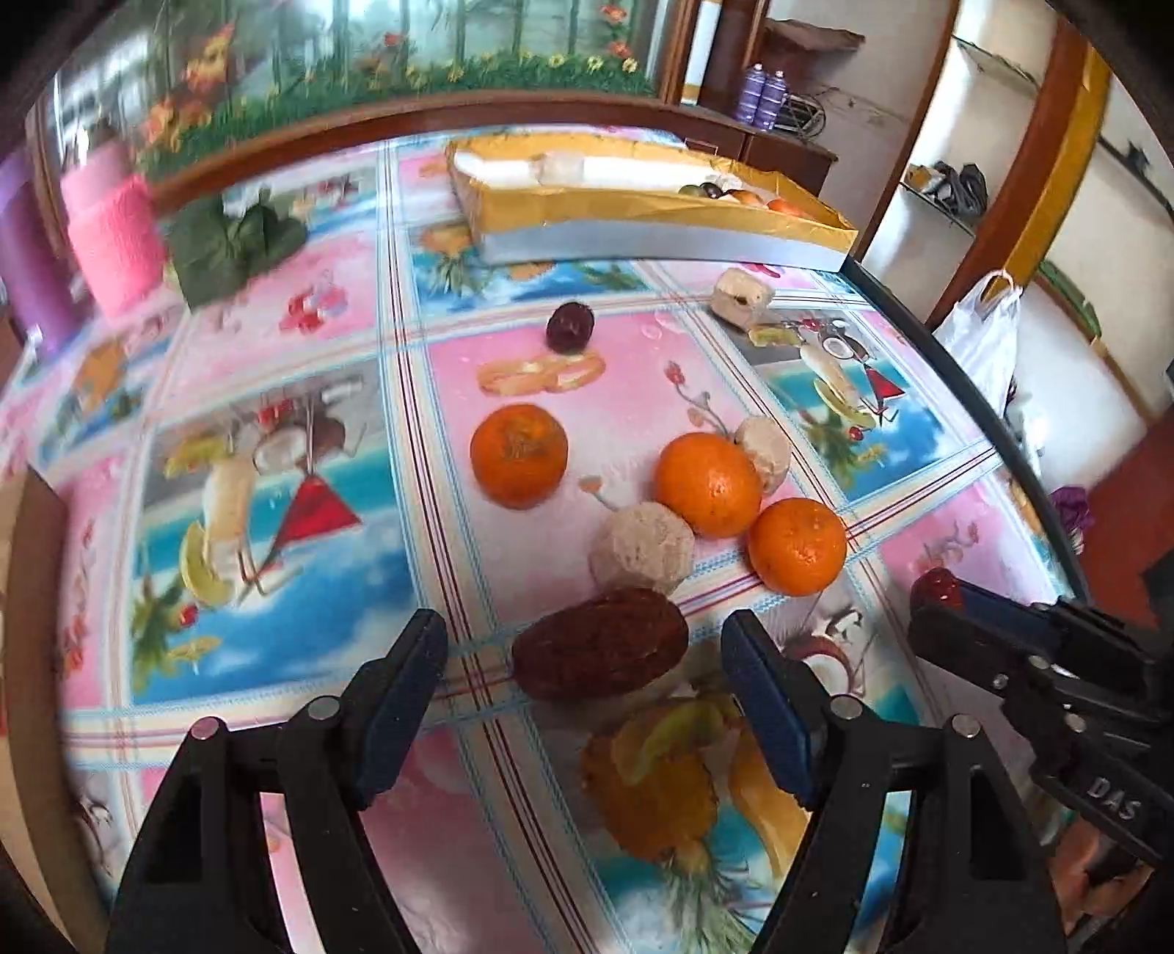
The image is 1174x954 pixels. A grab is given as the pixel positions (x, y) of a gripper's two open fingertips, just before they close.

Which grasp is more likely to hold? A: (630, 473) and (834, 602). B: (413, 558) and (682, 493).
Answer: A

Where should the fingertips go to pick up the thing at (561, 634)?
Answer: [[613, 455], [704, 622]]

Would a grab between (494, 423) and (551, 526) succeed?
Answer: Yes

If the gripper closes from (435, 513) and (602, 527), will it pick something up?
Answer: No

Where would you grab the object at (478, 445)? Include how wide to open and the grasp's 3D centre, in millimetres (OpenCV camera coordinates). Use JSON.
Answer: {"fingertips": [[440, 471], [597, 471]], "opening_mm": 53, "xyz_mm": [-22, -8, 147]}

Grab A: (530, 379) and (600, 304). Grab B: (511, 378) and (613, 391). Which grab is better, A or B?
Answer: A

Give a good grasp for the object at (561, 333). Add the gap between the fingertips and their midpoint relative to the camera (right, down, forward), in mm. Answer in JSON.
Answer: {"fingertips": [[523, 332], [614, 343]], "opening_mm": 41, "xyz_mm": [-7, -69, 191]}

